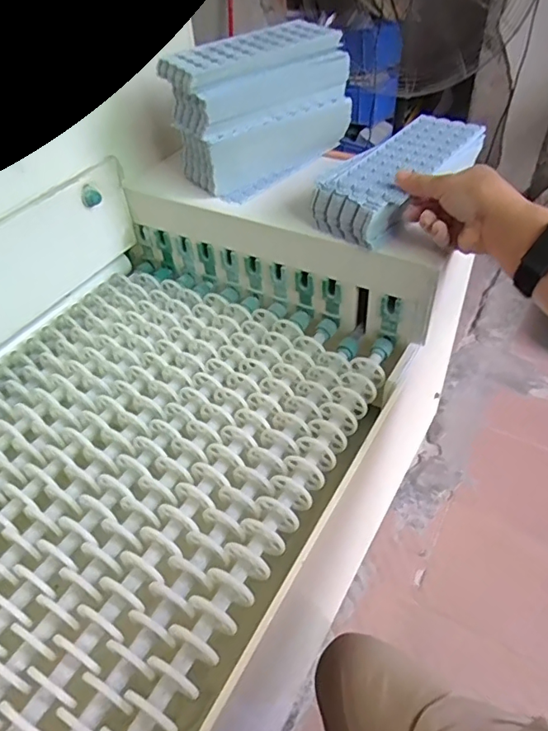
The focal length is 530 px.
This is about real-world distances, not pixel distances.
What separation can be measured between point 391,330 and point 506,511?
1.105 meters

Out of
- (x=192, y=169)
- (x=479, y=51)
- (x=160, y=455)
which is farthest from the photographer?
(x=479, y=51)

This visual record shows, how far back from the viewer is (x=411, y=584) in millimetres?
1285

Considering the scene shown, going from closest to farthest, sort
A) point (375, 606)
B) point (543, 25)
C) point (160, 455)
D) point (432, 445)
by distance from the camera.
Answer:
point (160, 455) < point (375, 606) < point (432, 445) < point (543, 25)

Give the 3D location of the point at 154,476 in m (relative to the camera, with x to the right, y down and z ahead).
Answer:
(-0.110, 0.103, 0.488)

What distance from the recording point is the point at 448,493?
145.5cm

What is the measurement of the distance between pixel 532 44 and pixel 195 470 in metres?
2.555

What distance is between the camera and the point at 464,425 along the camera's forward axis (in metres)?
1.646

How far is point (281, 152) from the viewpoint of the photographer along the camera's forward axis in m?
0.655

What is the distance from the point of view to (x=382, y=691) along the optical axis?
60.2cm

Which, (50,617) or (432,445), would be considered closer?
(50,617)

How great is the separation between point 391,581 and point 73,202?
3.696ft

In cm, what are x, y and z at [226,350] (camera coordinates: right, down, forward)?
(-5.3, -1.7, 58.7)

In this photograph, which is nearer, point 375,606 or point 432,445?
point 375,606

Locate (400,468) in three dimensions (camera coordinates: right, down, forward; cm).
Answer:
(19.3, 15.6, 80.2)

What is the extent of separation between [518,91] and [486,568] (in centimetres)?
214.4

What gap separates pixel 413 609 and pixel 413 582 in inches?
2.33

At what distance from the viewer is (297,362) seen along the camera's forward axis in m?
0.575

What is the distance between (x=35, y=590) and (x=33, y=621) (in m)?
0.022

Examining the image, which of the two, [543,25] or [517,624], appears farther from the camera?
[543,25]

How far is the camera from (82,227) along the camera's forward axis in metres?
0.631

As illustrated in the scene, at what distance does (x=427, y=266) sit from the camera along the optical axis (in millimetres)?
513

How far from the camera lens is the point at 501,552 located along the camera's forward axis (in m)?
1.418
